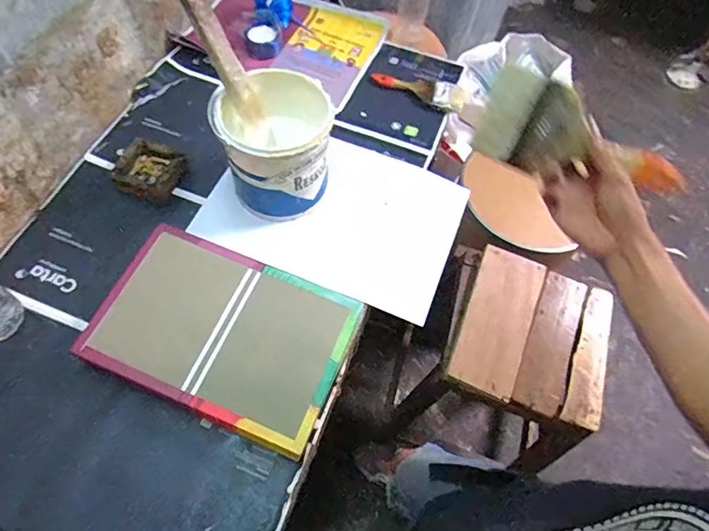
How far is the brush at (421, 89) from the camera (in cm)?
104.3
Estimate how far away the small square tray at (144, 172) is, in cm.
88.3
